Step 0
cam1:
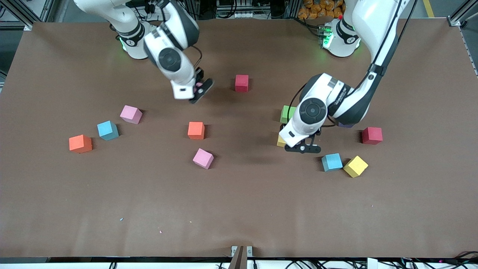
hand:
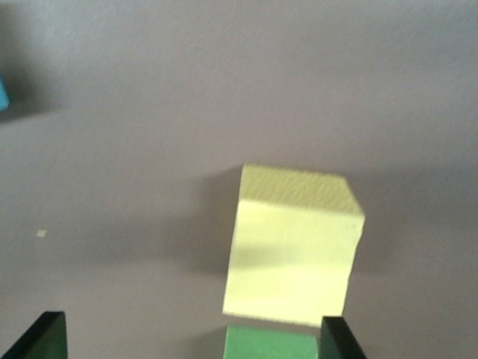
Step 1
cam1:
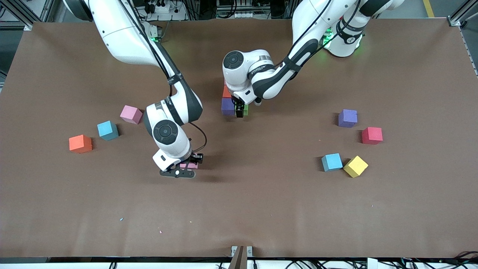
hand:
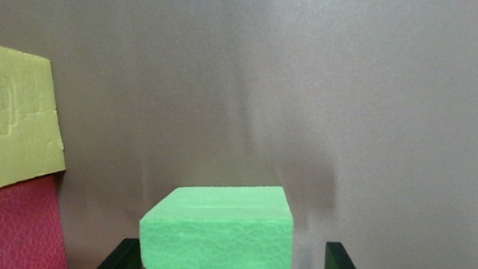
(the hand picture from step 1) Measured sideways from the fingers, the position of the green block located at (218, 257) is 3 millimeters left.
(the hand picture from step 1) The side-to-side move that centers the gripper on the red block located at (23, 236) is 102 millimeters left.
